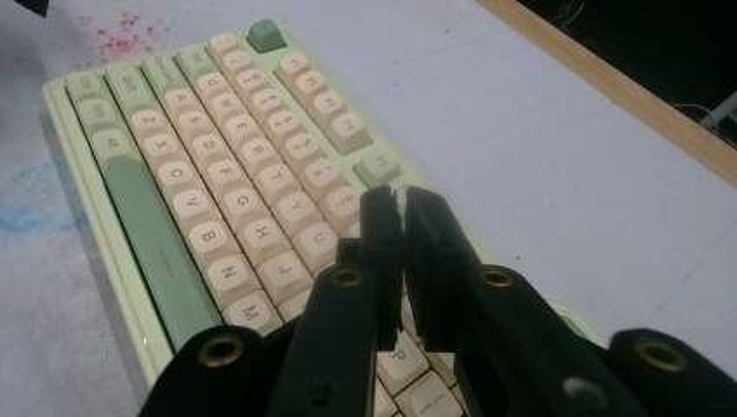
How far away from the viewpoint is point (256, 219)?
16.3 centimetres

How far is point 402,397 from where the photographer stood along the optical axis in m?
0.13

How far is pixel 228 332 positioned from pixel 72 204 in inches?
6.84

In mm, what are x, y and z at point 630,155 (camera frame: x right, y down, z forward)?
(198, -40, 283)

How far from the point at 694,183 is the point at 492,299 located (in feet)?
1.00

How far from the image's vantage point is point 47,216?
7.01 inches

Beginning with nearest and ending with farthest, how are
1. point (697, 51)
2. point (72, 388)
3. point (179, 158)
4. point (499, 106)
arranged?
point (72, 388) → point (179, 158) → point (499, 106) → point (697, 51)

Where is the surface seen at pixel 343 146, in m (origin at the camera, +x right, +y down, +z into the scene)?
(-0.012, -0.031, 0.192)

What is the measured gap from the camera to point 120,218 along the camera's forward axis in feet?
0.52

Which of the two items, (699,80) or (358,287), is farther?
(699,80)

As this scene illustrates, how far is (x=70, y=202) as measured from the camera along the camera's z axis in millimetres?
184

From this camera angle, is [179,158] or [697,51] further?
[697,51]

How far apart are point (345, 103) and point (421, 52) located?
14.9 cm

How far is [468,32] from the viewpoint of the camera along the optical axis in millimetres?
351

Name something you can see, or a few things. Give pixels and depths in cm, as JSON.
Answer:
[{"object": "key rows", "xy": [218, 174], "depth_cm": 17.1}]

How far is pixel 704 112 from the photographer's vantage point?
4.125 feet

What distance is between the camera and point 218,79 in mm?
207

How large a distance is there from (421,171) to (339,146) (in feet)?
0.22
